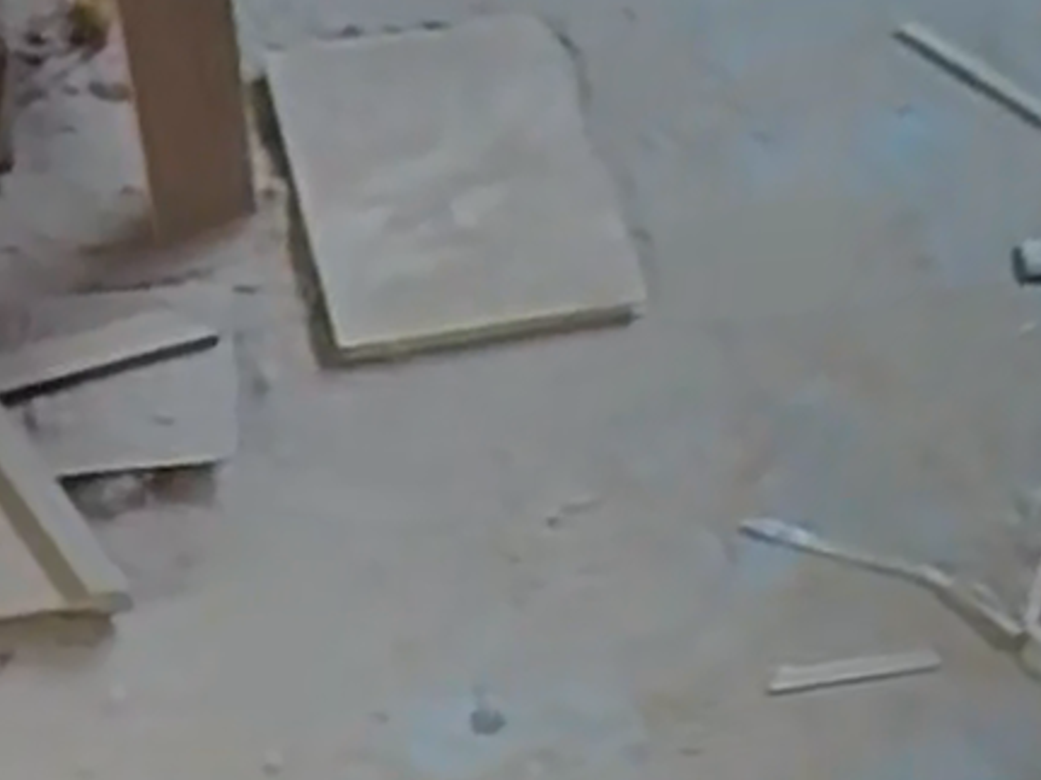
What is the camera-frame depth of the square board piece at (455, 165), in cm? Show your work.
Opposite edges: (298, 220), (603, 160)
True size parallel to the image plane ~ 27.6 cm
Size in the image = sqrt((603 - 298)**2 + (220 - 160)**2) = 311 px
Focal length ~ 1890 px
Distance from the camera = focal length * true size / size in the image = 1890 * 27.6 / 311 = 167.7 cm
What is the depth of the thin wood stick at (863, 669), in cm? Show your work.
Opposite edges: (768, 681), (940, 662)
True size parallel to the image plane ~ 12.8 cm
Size in the image = sqrt((940 - 768)**2 + (681 - 662)**2) = 173 px
Distance from the camera = focal length * true size / size in the image = 1890 * 12.8 / 173 = 139.8 cm
